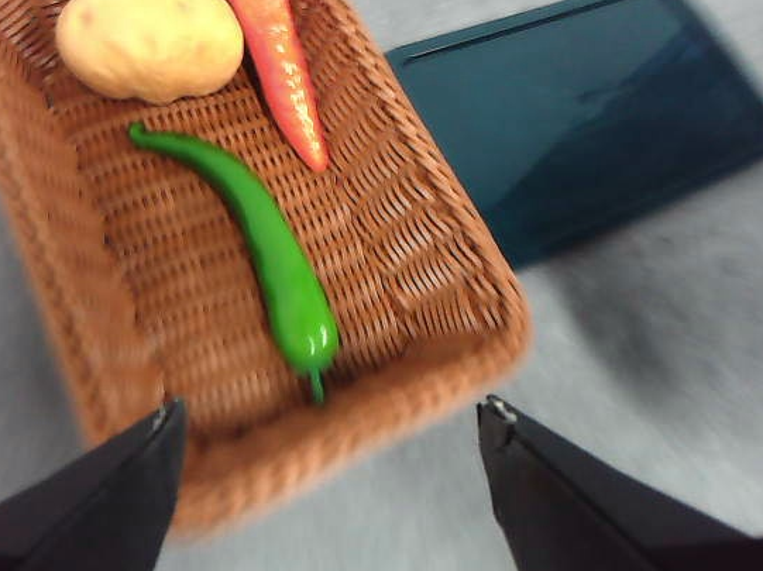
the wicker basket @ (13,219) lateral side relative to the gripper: left
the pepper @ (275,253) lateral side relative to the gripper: left
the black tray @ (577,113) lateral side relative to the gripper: right
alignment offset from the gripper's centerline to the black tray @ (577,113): right by 158 mm; up by 32 mm
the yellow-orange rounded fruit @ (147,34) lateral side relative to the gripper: left
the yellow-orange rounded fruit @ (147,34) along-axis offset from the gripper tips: 231 mm
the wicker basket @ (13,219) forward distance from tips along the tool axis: 158 mm
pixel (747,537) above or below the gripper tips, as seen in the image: below
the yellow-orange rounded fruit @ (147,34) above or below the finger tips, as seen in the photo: above
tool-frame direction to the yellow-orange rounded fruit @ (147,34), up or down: up
